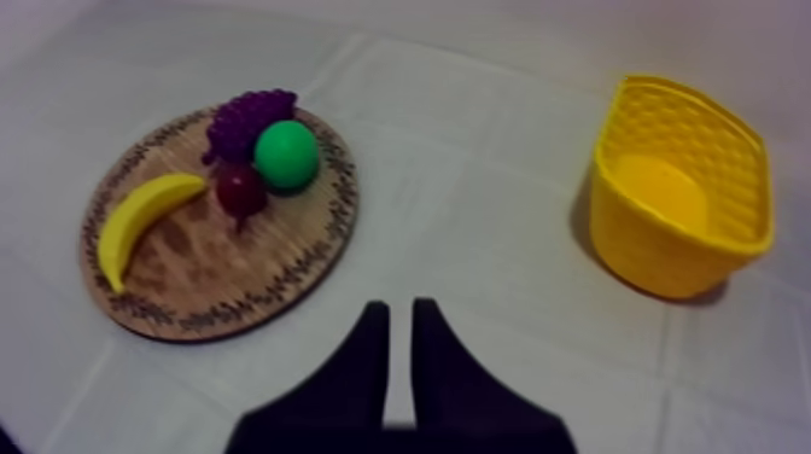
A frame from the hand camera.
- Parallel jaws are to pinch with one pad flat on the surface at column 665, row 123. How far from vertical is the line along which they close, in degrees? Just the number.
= 84
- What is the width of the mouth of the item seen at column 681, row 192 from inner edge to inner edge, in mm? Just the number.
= 212
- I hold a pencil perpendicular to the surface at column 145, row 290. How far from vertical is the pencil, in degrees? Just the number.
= 11
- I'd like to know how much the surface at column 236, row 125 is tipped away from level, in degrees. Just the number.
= 19
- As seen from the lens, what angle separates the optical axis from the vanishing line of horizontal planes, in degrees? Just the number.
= 53
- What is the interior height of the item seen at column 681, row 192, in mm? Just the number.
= 102
